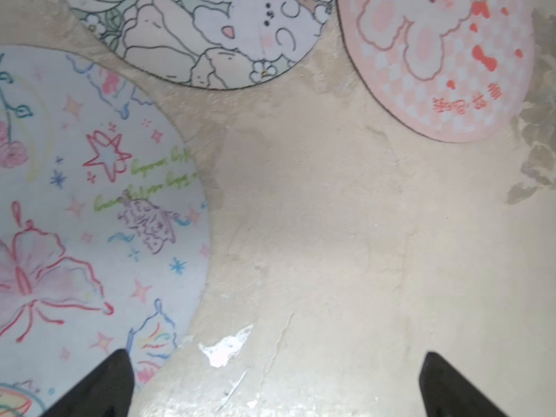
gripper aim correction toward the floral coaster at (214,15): 4.2 cm left and 10.0 cm up
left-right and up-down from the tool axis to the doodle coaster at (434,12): 11.1 cm right and 10.6 cm up
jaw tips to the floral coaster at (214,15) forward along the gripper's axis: 14.1 cm
